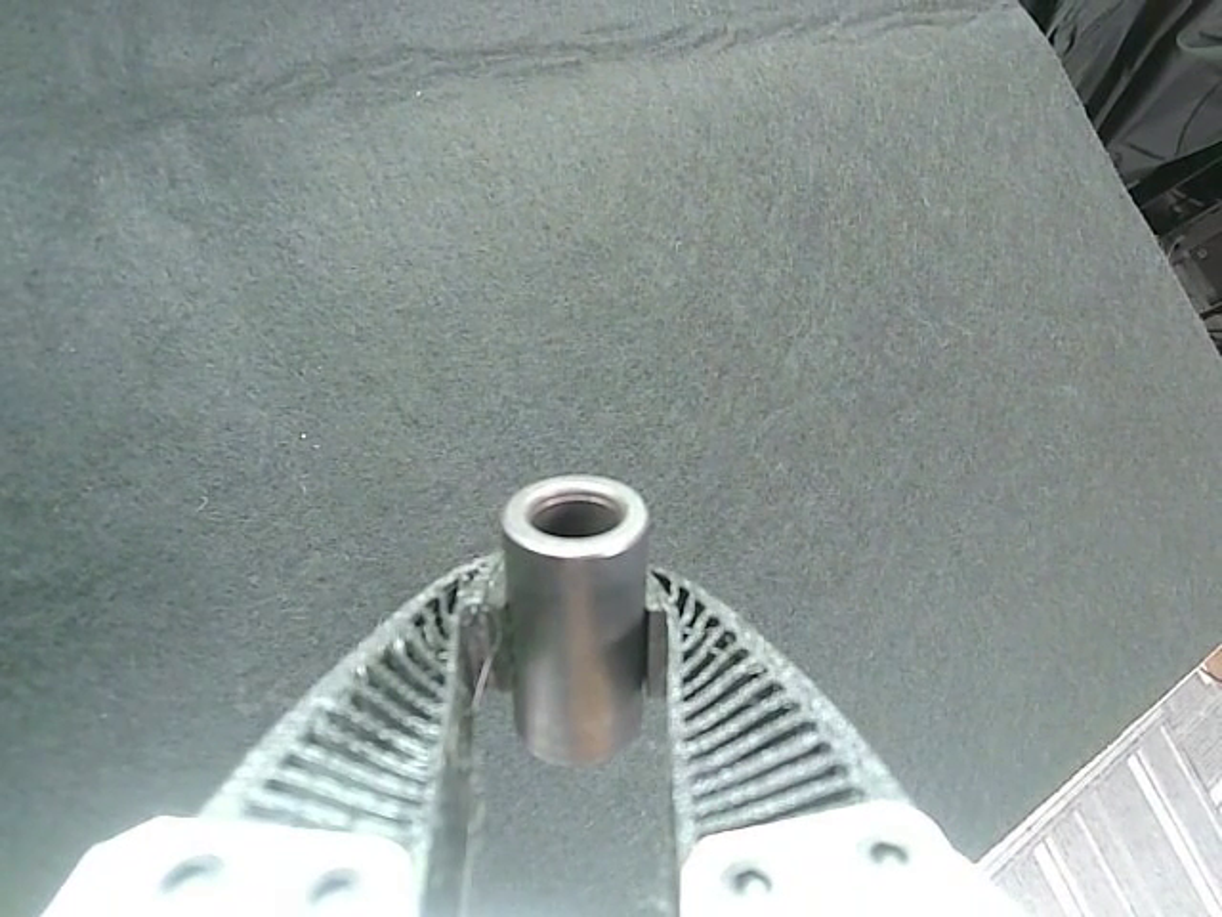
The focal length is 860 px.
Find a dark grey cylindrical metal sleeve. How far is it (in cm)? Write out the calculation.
Location: (592, 631)
Edges: (575, 476), (575, 763)
Span in the image = 763 - 476 = 287 px
True span ≈ 4.1 cm
Distance from the camera = focal length · true span / span in the image = 860 · 4.1 / 287 = 12.3 cm
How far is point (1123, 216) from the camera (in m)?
0.395
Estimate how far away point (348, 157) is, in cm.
25.9
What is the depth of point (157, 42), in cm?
24.7
